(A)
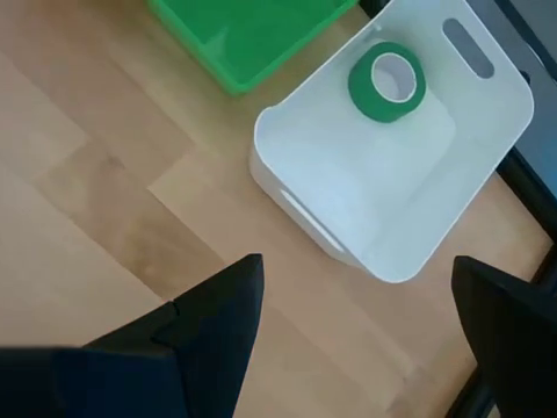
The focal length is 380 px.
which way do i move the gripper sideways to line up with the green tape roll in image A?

Right.

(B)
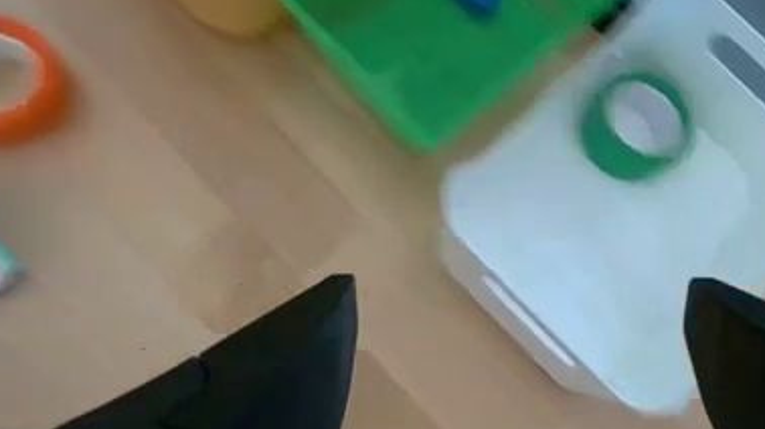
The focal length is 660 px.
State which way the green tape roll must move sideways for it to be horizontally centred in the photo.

Left.

